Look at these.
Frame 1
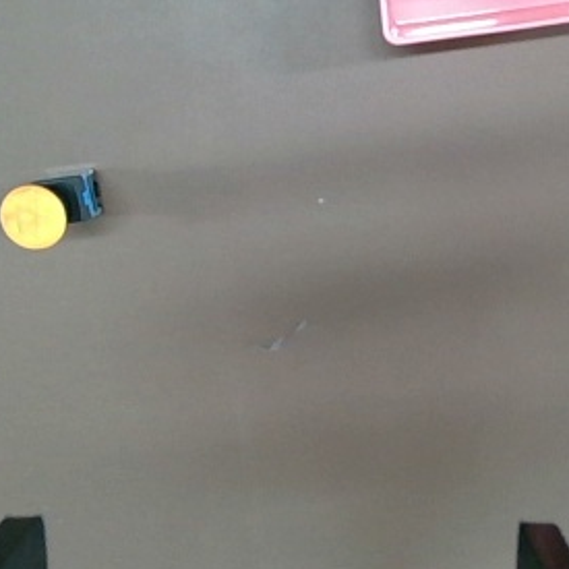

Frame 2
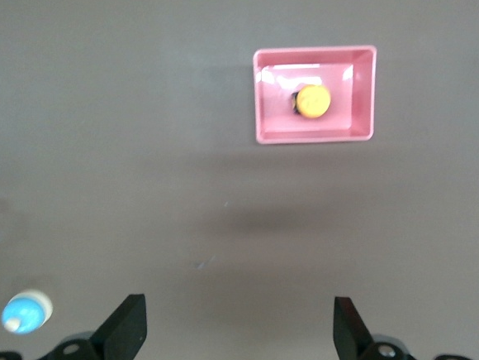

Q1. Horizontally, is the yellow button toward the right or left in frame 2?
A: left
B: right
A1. B

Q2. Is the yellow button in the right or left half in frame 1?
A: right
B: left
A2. B

